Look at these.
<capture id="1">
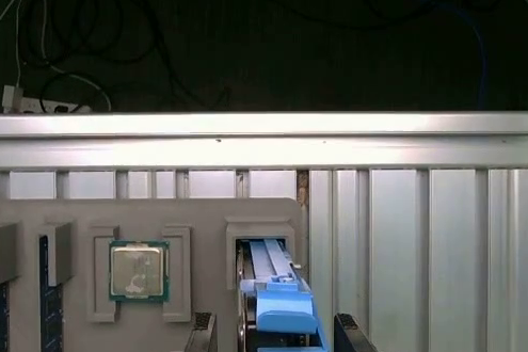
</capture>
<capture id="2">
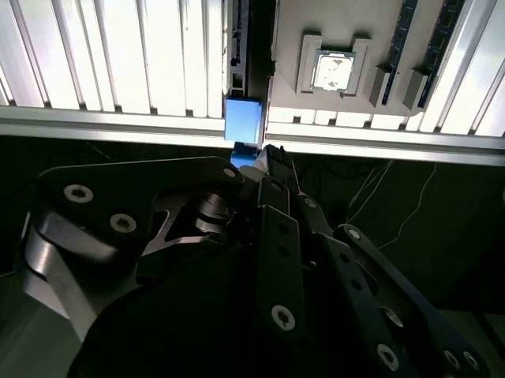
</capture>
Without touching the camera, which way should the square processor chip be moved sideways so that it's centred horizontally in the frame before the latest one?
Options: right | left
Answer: right
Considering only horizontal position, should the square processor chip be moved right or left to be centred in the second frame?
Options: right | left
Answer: left
